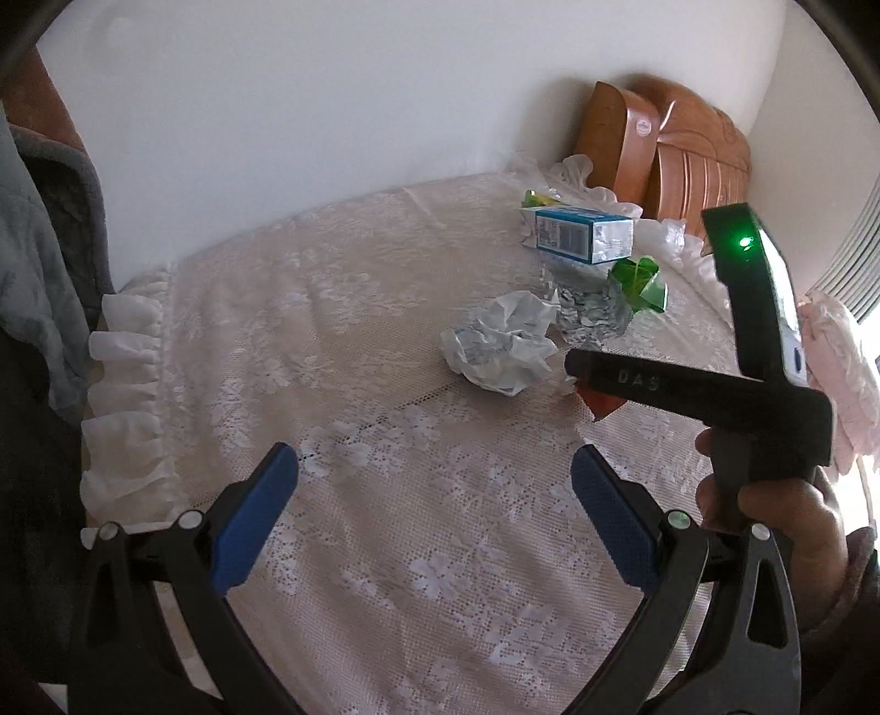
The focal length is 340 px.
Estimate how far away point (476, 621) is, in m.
0.149
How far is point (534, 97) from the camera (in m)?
0.380
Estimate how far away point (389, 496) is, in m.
0.189
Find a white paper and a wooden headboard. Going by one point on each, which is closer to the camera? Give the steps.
White paper: pixel (501, 347), depth ≈ 21.2 cm
Wooden headboard: pixel (677, 154), depth ≈ 47.6 cm
Depths: 21.2 < 47.6
Closer: white paper
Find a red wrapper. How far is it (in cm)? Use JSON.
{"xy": [603, 405], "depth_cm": 21.3}
